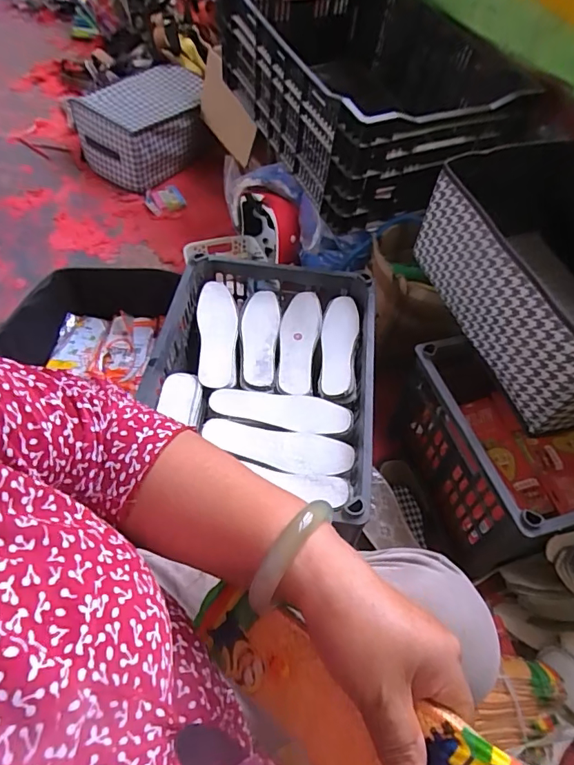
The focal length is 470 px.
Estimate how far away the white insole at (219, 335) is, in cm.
83.7
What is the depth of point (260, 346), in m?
0.84
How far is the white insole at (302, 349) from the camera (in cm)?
83.6
